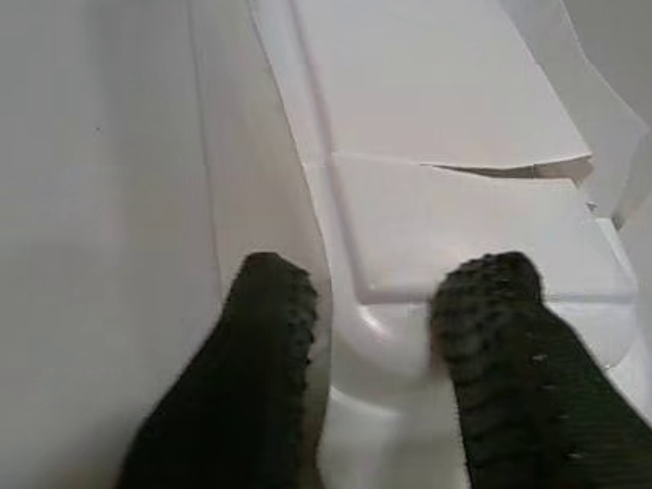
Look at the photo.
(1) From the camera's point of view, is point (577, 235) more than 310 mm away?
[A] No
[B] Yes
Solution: [A]
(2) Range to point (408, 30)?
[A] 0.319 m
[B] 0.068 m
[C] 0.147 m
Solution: [C]
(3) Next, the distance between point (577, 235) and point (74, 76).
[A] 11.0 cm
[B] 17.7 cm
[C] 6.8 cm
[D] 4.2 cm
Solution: [A]
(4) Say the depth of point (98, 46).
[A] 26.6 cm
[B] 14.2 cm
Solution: [B]
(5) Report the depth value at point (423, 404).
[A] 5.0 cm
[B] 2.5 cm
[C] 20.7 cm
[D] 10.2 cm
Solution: [D]
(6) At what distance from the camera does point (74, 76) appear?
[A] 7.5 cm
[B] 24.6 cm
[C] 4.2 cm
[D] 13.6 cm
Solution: [D]
